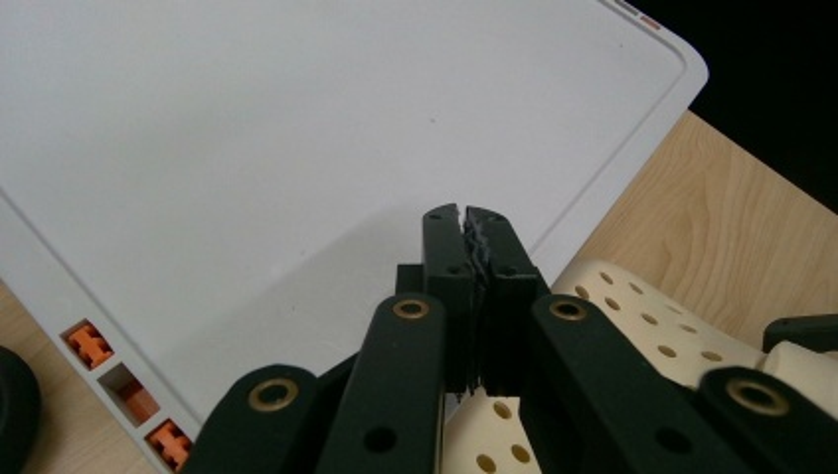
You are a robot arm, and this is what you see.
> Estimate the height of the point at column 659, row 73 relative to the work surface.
0.000m
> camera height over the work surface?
0.096m
